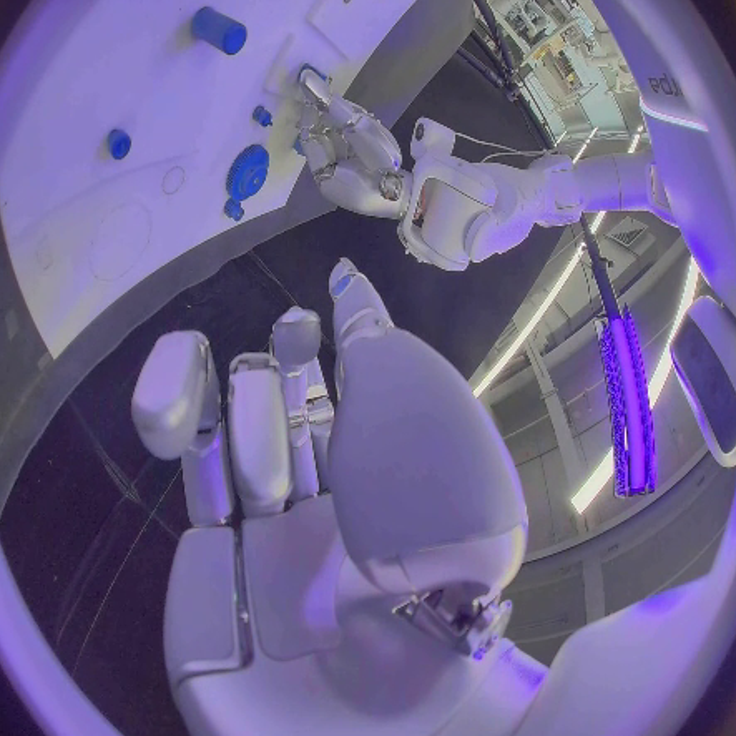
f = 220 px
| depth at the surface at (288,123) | 202 millimetres |
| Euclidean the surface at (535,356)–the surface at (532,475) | 1199 millimetres |
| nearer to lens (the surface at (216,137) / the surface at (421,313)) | the surface at (216,137) |
